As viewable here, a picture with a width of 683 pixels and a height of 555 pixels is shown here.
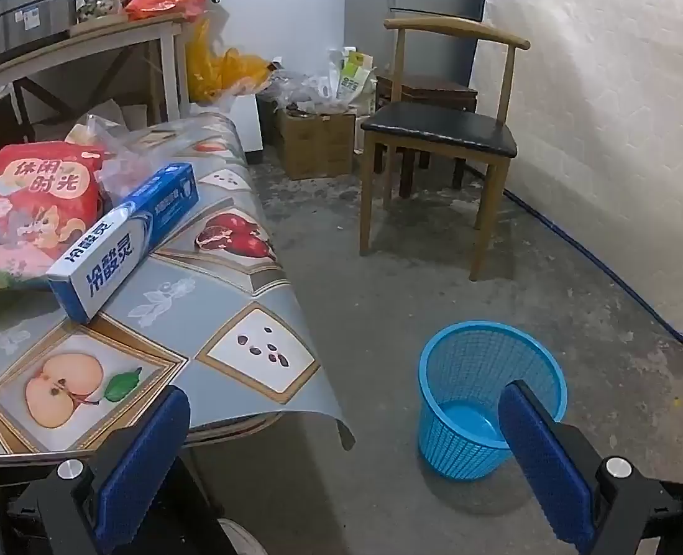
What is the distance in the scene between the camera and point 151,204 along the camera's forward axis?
318 millimetres

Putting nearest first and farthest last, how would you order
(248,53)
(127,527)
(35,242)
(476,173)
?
(127,527) → (35,242) → (476,173) → (248,53)

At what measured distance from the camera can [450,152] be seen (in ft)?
2.899

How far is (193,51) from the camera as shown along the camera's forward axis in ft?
4.790

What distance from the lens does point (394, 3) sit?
1.412 metres

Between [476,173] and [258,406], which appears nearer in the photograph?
[258,406]

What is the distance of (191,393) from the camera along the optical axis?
20.4 cm

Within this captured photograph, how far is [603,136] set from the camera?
1034mm

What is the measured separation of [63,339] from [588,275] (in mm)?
1392

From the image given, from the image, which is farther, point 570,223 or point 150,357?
point 570,223

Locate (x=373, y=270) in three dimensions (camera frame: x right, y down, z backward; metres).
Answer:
(0.092, -0.020, -1.108)

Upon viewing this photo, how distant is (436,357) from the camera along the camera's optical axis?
2.034 ft

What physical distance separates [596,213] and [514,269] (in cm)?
41.2

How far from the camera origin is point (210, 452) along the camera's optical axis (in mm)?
648

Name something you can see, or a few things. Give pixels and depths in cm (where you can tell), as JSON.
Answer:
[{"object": "mattress", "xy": [656, 90]}, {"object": "bag", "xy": [34, 208], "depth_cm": 26.9}, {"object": "blue mesh wastebasket", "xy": [488, 401]}]

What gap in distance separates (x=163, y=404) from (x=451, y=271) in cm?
109.3

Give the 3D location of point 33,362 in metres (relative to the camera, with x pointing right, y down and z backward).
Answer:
(-0.233, 0.063, -0.215)

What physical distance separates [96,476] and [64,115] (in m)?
1.943
